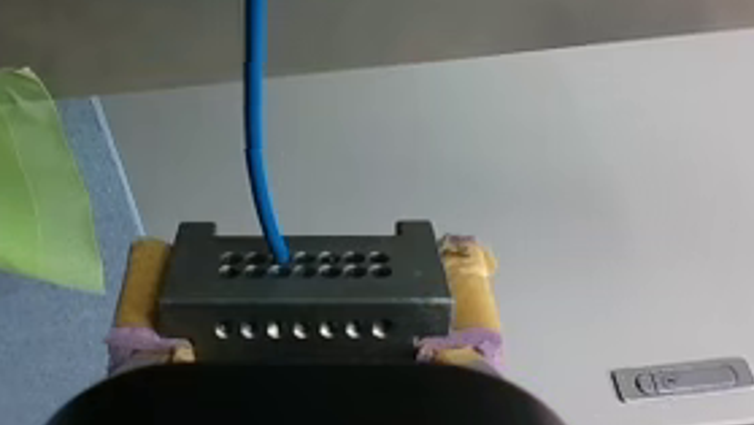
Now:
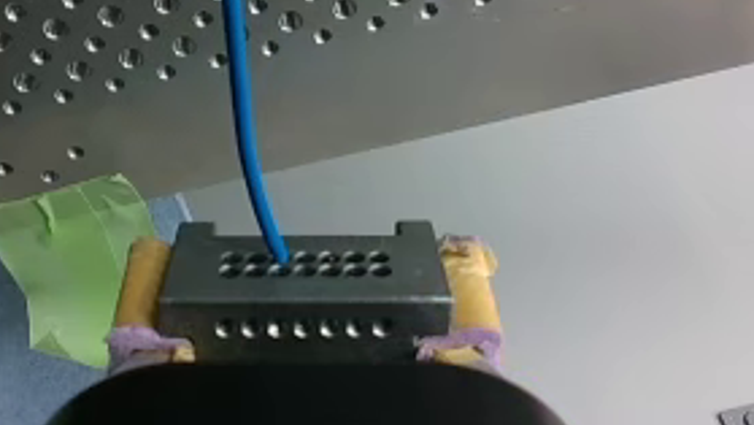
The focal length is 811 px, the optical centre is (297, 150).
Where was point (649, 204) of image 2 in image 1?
[575, 164]
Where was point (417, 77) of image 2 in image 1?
[354, 3]
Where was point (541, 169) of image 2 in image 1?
[474, 117]
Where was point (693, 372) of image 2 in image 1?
[594, 330]
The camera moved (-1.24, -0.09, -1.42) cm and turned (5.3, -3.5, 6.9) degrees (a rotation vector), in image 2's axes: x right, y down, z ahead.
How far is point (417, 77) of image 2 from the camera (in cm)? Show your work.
Same point in image 1: (354, 3)
Lens distortion: small
With the camera's turn undone = (354, 3) rotated by (-5.3, 3.5, -6.9) degrees = (389, 70)
Disparity in x = 389 − 417 = -28 px
Pixels from centre = 389 − 297 = 92 px
Depth = (focal length × move right − pixels from centre × move ahead) ÷ disparity = (811 × (-1.24) − 92 × (-1.42)) ÷ (-28) = (-1005.64 − (-130.64)) ÷ (-28) = -875 ÷ (-28) = 31.2 cm
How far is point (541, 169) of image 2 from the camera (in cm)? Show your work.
Same point in image 1: (474, 117)
Lens distortion: small
With the camera's turn undone = (474, 117) rotated by (-5.3, 3.5, -6.9) degrees = (526, 168)
Disparity in x = 526 − 541 = -15 px
Pixels from centre = 526 − 297 = 229 px
Depth = (focal length × move right − pixels from centre × move ahead) ÷ disparity = (811 × (-1.24) − 229 × (-1.42)) ÷ (-15) = (-1005.64 − (-325.18)) ÷ (-15) = -680.46 ÷ (-15) = 45.4 cm
